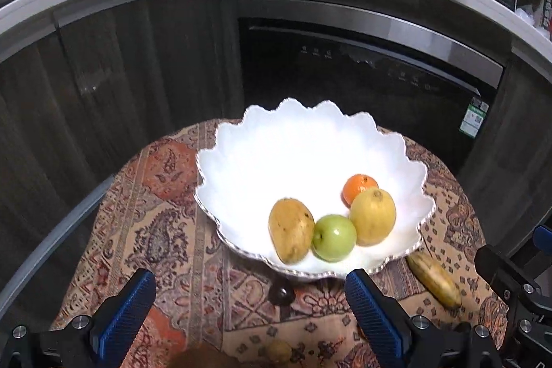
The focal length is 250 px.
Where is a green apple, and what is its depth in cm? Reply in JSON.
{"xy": [334, 237], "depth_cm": 23.1}
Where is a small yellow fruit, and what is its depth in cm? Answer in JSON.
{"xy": [280, 351], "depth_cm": 18.7}
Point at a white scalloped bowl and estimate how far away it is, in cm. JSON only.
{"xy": [293, 146], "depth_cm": 36.6}
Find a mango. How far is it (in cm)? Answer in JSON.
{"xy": [290, 229], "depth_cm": 23.7}
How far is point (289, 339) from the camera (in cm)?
21.0
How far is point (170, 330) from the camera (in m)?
0.22
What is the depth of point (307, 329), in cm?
21.6
